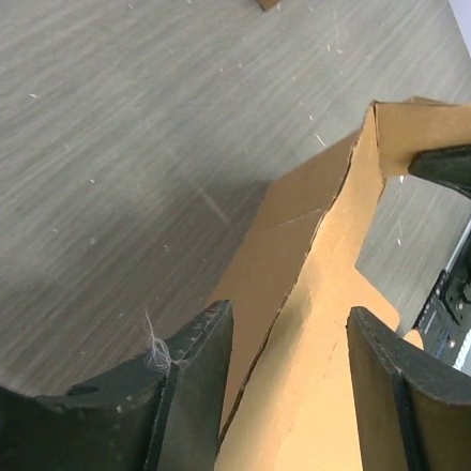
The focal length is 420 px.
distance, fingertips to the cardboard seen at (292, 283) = 1.2 centimeters
